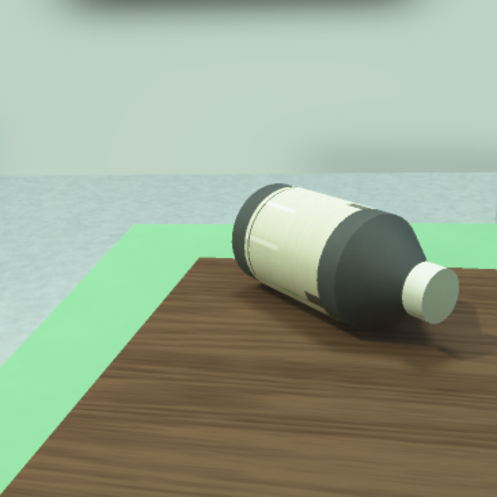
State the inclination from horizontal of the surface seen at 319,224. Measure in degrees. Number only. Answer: 39
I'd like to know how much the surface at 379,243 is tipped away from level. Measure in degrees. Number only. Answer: 45
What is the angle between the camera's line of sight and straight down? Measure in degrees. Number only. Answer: 71
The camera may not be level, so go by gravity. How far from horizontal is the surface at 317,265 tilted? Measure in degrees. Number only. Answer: 76
